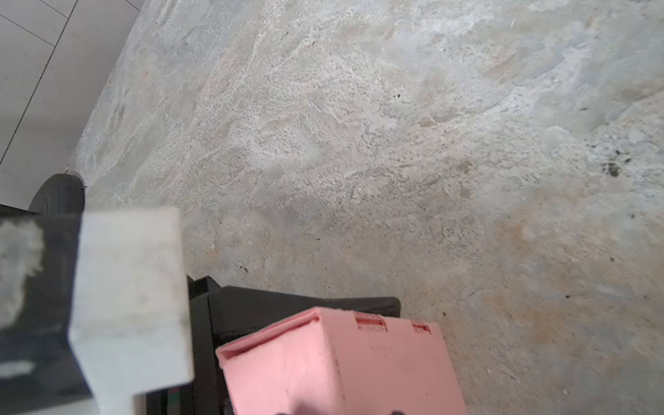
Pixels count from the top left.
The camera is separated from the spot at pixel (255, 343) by 4.2 inches.
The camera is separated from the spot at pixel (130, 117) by 16.0 inches.
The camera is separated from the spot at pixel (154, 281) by 3.0 inches.
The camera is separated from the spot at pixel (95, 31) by 19.7 inches.
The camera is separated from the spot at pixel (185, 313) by 3.0 inches.
